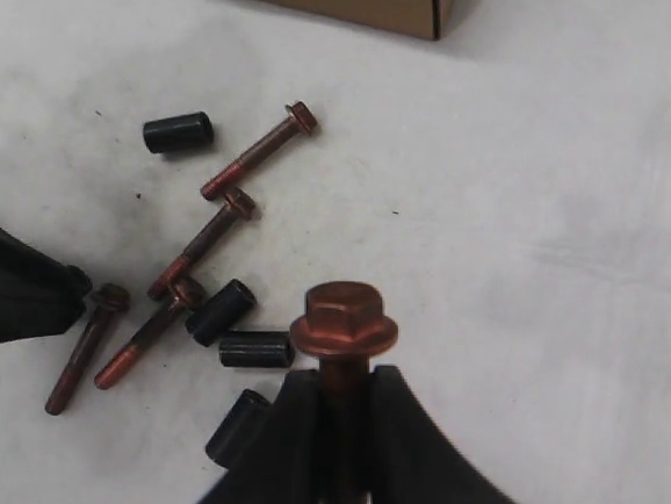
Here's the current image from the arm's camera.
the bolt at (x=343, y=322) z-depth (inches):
3.9
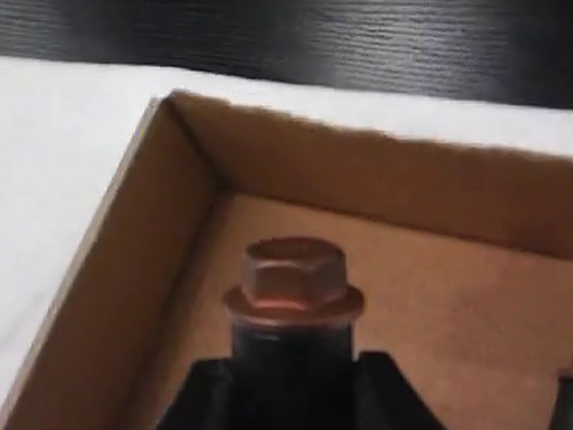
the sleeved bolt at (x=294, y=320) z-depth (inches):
4.3
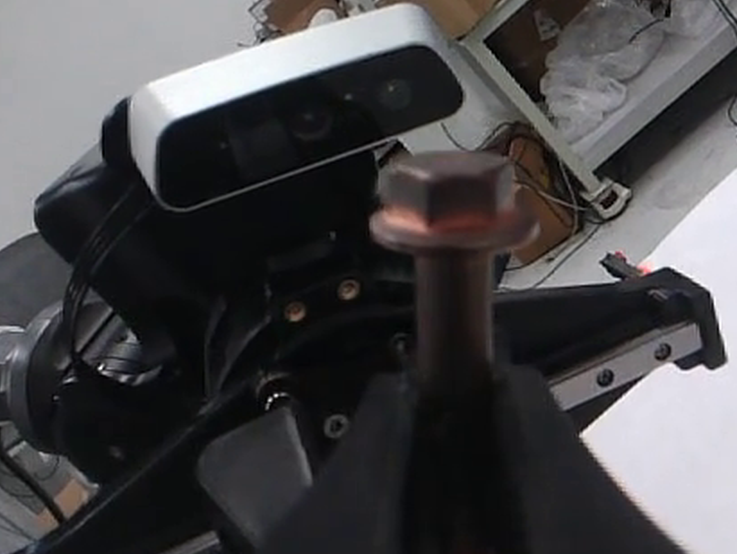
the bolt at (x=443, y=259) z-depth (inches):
4.0
